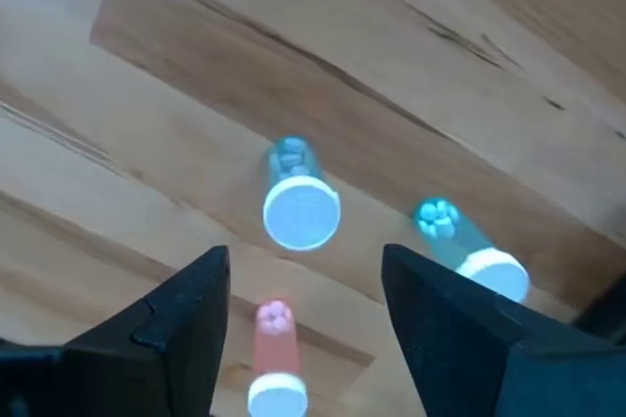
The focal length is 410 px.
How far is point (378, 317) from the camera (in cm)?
24.3
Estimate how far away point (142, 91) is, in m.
0.18
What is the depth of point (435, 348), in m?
0.08
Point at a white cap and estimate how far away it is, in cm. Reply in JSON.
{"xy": [304, 204], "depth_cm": 14.0}
